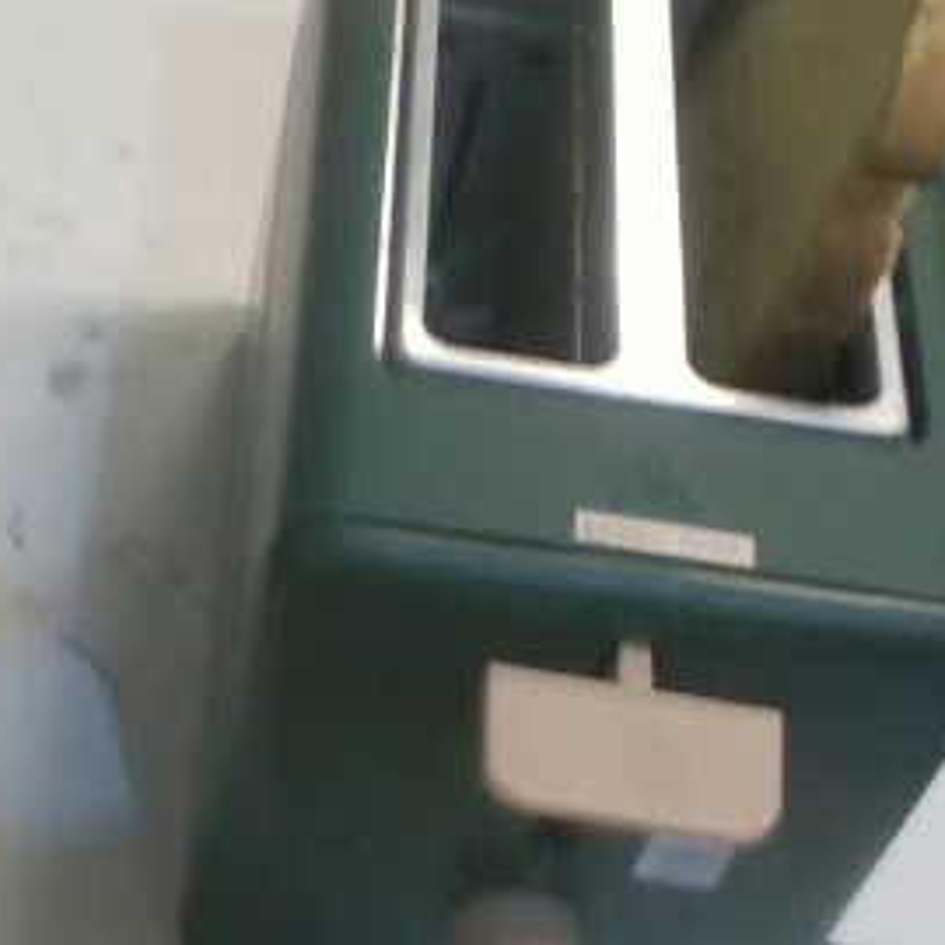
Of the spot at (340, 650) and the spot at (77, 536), the spot at (77, 536) is lower.
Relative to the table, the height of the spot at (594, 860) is 7.4 cm.
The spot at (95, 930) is 0.0 cm above the table.
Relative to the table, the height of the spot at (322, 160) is 15.0 cm.
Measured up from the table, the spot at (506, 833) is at 8.0 cm.
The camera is 41.8 cm above the table.
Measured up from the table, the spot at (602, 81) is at 15.1 cm.
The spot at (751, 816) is 14.0 cm above the table.
